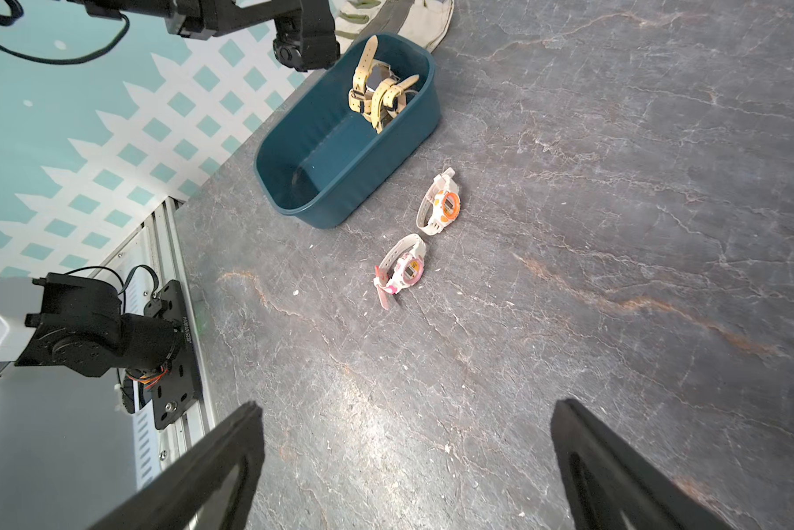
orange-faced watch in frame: Y
